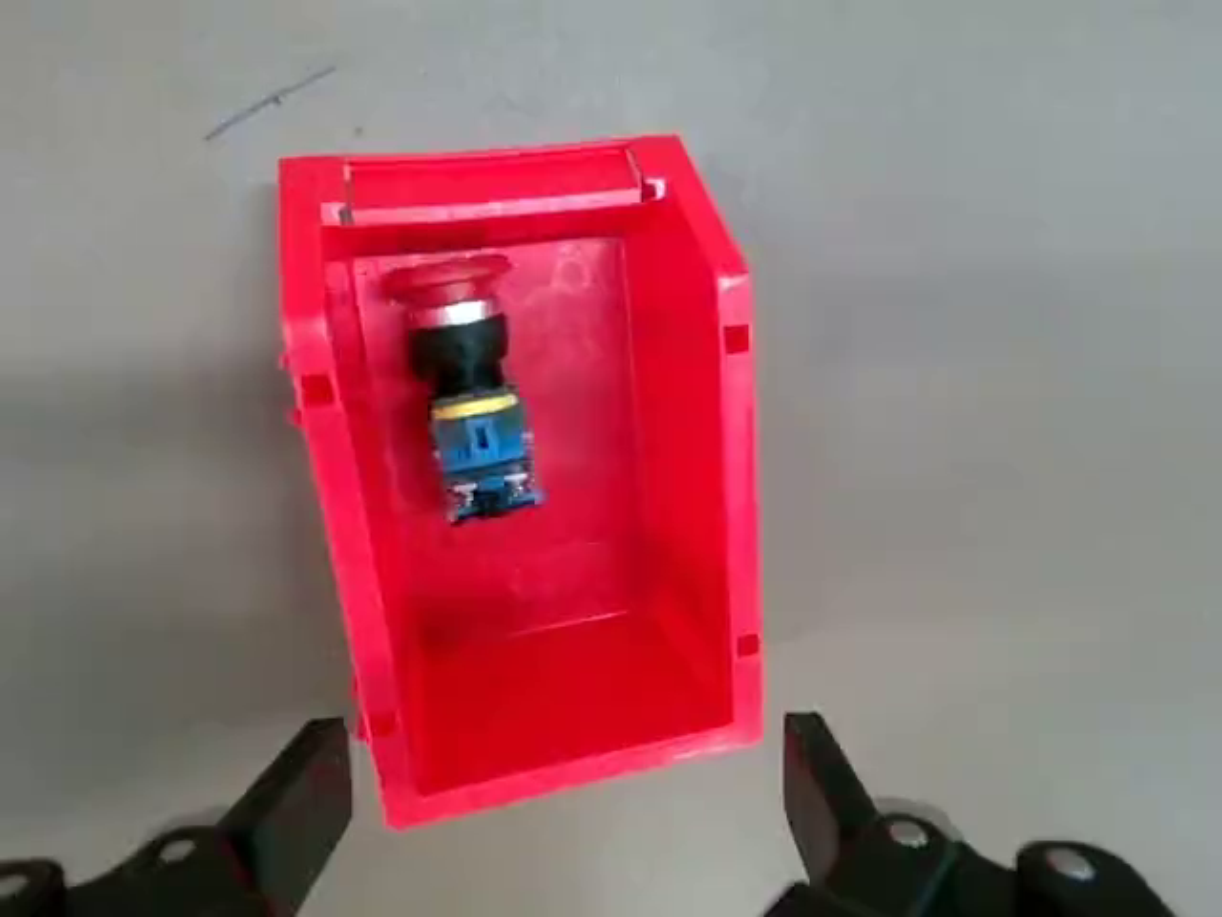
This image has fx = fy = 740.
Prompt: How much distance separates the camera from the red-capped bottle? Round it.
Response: About 22 centimetres

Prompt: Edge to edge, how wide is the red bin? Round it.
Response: About 11 centimetres

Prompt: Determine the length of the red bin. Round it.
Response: About 18 centimetres

